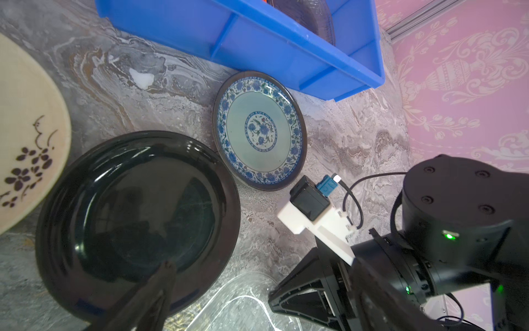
fingertip plane to the black plate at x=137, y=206: 7 cm
the black plate lateral side relative to the gripper: left
